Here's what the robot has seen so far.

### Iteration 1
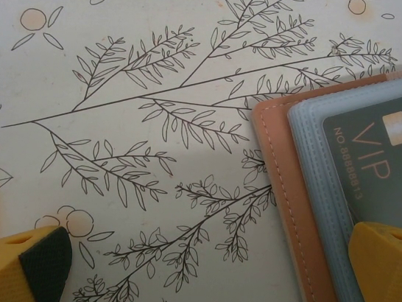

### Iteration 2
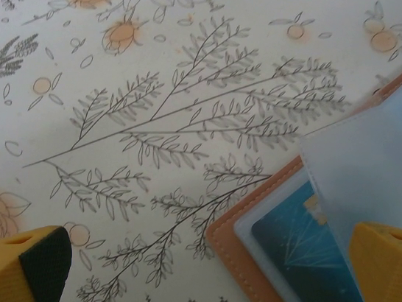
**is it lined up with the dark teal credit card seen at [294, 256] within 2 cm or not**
no

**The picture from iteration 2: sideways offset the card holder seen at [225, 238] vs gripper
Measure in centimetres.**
right by 0.7 cm

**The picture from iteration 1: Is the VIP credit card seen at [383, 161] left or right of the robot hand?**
right

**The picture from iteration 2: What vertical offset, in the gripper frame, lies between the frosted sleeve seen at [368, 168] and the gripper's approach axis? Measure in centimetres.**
up by 1.1 cm

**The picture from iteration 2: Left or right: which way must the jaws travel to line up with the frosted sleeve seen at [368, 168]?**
right

